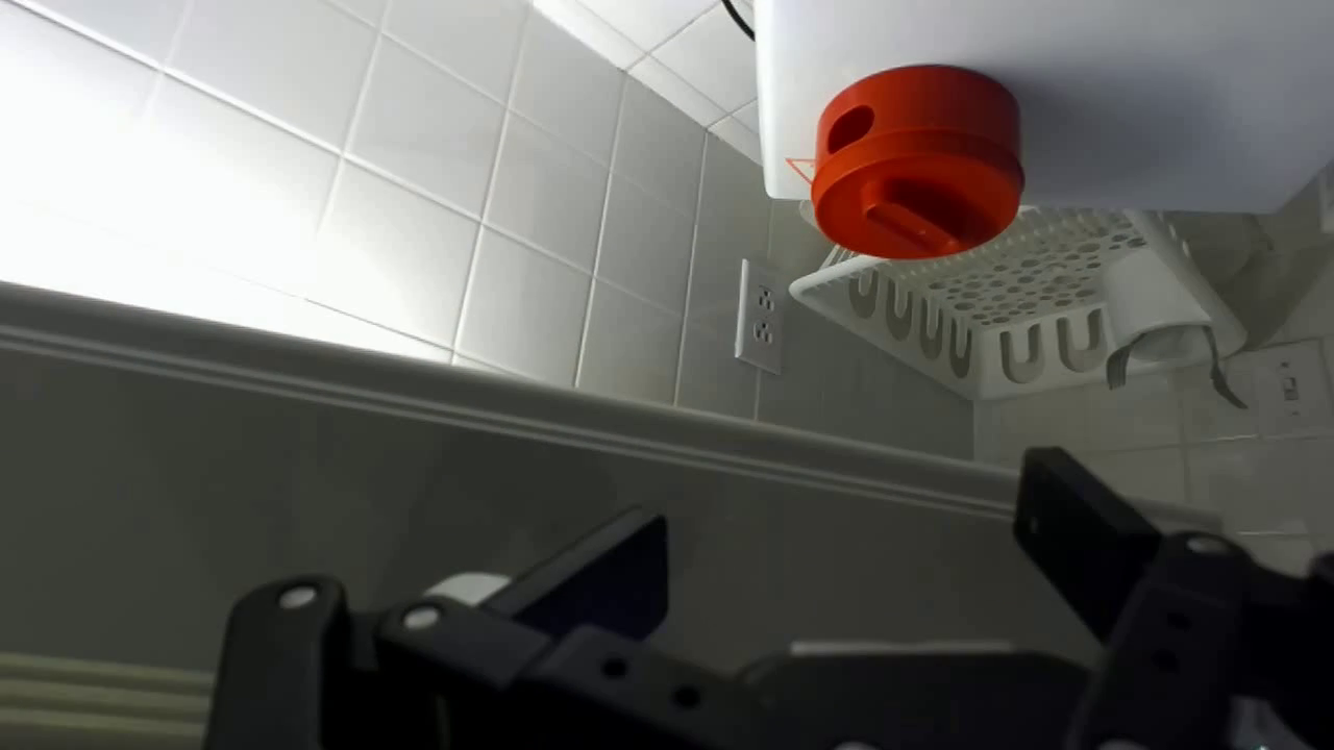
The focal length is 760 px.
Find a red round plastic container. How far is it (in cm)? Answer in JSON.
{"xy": [916, 160], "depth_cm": 41.0}
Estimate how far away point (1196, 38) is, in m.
0.382
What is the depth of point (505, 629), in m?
0.101
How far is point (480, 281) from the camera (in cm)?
59.9
